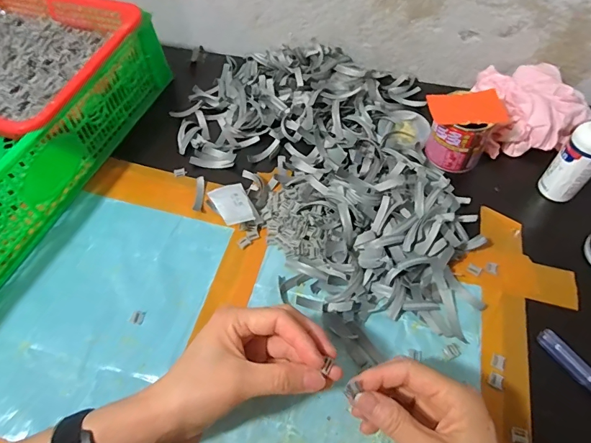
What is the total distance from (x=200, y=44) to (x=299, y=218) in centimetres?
39.4

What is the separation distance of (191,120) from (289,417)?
1.283 feet

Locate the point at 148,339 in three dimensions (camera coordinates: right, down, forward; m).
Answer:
(-0.138, 0.111, 0.383)

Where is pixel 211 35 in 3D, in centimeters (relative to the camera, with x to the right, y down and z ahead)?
(-13.4, -29.7, 64.0)

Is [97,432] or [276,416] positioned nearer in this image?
[97,432]

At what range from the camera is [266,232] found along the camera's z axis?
1.449ft

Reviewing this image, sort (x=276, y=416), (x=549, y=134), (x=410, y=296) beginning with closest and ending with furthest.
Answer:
(x=276, y=416) < (x=410, y=296) < (x=549, y=134)

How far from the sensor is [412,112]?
52.1 cm

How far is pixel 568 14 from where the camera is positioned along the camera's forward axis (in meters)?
0.47

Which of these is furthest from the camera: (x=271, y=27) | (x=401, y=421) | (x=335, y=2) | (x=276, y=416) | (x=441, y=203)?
(x=271, y=27)

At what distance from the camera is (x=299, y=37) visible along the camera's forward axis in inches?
22.97

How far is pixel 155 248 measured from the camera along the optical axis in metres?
0.44

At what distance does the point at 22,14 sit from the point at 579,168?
0.73 metres

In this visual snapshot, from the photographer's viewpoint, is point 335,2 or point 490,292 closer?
point 490,292

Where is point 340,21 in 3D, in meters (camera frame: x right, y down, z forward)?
(0.062, -0.278, 0.555)

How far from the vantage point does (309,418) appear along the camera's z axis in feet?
1.12

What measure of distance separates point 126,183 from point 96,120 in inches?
3.38

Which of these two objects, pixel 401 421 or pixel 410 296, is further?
pixel 410 296

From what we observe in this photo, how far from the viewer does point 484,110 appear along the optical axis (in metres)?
0.44

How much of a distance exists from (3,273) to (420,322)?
427 millimetres

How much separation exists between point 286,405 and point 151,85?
47.0cm

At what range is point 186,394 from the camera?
280 millimetres

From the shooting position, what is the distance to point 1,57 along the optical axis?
541 mm
